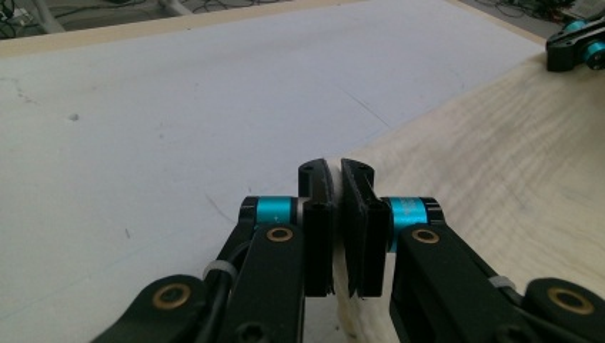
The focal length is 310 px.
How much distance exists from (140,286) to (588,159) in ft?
1.020

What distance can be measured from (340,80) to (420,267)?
0.236 m

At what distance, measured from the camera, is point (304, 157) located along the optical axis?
205 mm

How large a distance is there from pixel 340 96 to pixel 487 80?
0.562 feet

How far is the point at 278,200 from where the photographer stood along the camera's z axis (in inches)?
3.35

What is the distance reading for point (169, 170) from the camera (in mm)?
182

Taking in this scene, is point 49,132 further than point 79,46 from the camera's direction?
No

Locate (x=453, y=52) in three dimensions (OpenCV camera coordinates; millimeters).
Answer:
(172, -137, 353)

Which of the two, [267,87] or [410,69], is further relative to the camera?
[410,69]

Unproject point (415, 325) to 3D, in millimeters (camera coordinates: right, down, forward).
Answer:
(25, 34, 68)

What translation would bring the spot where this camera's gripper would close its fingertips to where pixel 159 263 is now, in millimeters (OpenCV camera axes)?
(-77, 36, 31)

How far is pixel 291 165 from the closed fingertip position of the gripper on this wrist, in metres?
0.087

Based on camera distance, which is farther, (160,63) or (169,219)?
(160,63)

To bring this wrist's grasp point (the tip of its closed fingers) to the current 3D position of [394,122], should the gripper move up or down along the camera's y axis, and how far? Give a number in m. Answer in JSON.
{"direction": "up", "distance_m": 0.046}

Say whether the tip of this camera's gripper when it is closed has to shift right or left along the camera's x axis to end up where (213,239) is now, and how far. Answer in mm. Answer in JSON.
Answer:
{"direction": "left", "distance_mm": 55}

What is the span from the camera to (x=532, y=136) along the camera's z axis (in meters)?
0.234

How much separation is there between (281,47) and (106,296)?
252 mm

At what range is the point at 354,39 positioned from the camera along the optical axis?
339 millimetres

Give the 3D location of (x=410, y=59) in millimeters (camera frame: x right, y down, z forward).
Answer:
(113, -118, 324)

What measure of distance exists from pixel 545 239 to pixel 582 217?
0.040 m

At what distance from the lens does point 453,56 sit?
0.345 meters

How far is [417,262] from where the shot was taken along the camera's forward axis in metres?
0.063

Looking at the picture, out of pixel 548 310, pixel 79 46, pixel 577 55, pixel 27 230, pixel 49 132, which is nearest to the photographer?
pixel 548 310

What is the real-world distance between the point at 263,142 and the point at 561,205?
0.666 feet

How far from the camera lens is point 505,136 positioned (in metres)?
0.229

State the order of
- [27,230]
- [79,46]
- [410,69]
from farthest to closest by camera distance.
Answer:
[410,69]
[79,46]
[27,230]

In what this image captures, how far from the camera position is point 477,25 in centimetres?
42.6
